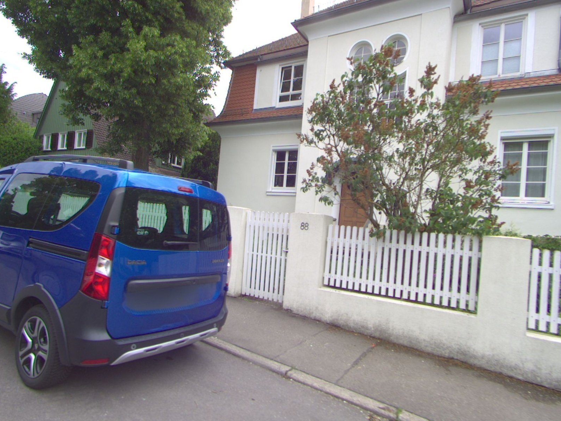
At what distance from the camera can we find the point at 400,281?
4.91 metres

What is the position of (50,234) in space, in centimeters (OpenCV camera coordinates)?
(-181, 19, 274)

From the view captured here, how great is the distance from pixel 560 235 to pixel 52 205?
1067 cm

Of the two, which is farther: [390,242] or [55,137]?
[55,137]

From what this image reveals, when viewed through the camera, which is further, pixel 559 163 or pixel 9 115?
pixel 9 115

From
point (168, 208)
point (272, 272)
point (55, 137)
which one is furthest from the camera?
point (55, 137)

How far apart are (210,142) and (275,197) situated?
8.83 m

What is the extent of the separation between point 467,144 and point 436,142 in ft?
1.24

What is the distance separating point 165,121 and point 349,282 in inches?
362

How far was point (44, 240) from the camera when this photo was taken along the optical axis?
9.12 feet

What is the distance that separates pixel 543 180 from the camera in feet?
30.3

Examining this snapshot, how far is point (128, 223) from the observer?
2.62 meters

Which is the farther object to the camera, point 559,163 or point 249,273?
point 559,163

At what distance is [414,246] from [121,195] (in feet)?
13.7

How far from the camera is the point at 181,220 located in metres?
4.14

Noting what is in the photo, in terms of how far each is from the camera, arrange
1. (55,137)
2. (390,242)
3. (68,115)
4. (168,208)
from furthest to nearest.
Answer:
(55,137)
(68,115)
(390,242)
(168,208)

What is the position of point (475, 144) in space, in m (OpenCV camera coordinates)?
(2.37, -0.78, 4.20)

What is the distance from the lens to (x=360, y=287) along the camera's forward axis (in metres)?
5.19

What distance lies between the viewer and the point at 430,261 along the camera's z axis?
506 centimetres

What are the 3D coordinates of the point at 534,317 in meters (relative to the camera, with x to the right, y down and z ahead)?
(3.07, 1.25, 4.13)

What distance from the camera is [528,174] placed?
940 centimetres

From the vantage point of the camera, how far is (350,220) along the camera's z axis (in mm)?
10787

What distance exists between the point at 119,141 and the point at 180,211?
10.3m
